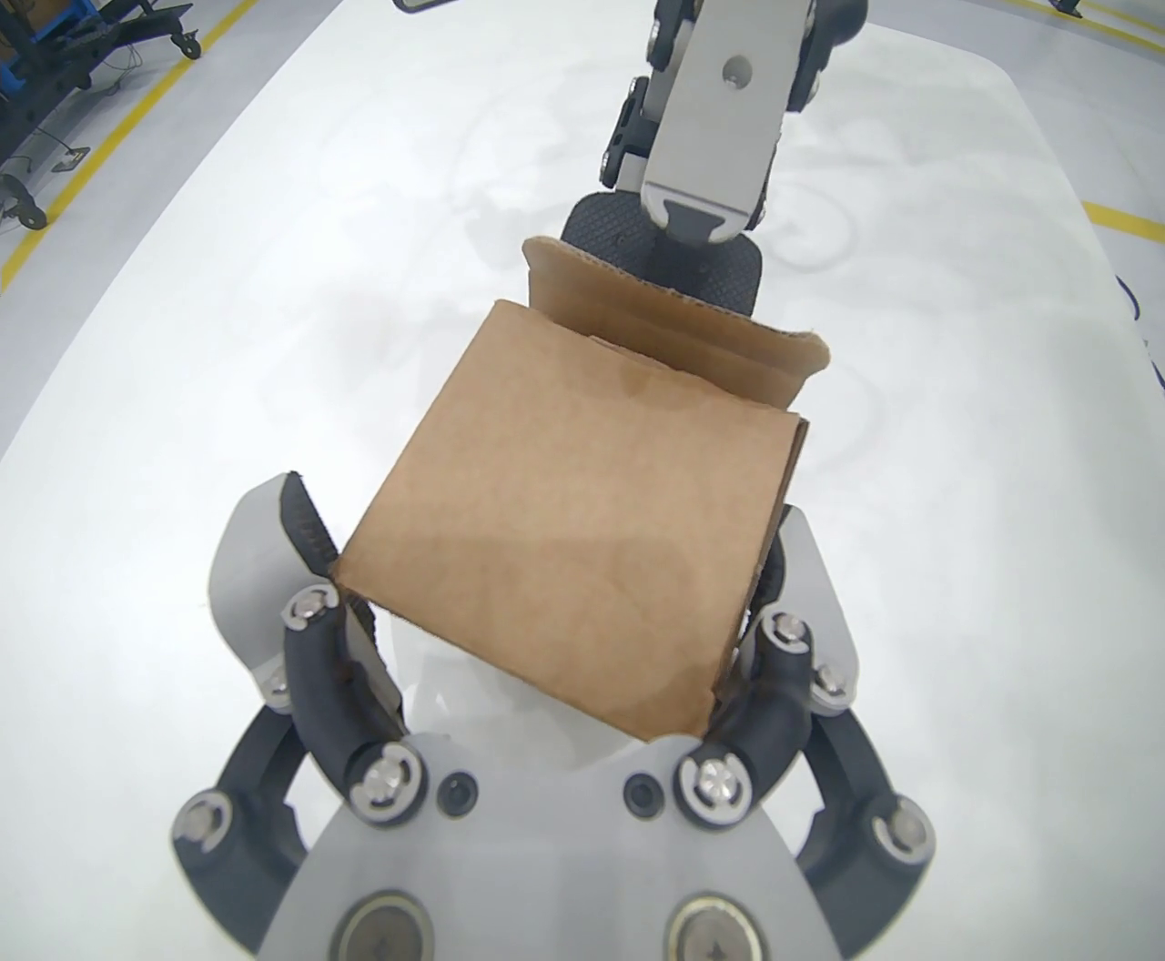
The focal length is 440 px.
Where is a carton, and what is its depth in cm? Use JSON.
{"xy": [584, 535], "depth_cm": 8.8}
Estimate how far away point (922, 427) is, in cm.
19.3
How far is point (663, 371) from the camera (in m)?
0.10
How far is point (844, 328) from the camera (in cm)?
21.2
